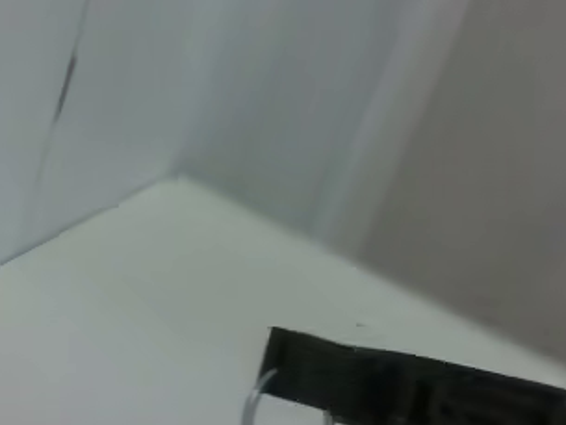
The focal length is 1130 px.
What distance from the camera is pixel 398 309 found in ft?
2.720

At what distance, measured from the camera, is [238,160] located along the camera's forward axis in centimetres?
100.4

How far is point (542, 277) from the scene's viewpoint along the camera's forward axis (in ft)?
5.281

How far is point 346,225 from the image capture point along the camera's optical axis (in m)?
1.521

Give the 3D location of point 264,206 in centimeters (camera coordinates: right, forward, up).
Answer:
(-1.9, 114.6, 0.6)

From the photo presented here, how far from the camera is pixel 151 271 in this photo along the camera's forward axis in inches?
29.60

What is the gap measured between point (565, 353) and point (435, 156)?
354mm

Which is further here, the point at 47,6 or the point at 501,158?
the point at 501,158

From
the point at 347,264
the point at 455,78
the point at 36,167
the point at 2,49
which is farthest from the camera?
the point at 455,78

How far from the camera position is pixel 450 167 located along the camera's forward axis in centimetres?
156.1

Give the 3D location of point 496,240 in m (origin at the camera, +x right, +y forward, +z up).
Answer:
(0.291, 1.596, -0.039)

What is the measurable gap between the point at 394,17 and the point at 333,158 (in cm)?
17.2

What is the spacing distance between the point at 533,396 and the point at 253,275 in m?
0.456

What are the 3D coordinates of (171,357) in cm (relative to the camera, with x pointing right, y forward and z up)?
(-6.7, 67.8, -8.8)

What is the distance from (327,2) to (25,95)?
43.5 cm

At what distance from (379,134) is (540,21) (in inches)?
9.73

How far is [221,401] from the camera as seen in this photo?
660 mm

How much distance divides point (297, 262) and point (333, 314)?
0.063 metres

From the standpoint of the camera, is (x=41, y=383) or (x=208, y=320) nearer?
(x=41, y=383)

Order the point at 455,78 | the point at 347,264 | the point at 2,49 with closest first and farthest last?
the point at 2,49 < the point at 347,264 < the point at 455,78

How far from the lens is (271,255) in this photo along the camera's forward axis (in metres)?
0.833

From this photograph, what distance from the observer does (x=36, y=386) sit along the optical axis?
0.609m

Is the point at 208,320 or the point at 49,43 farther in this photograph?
the point at 208,320
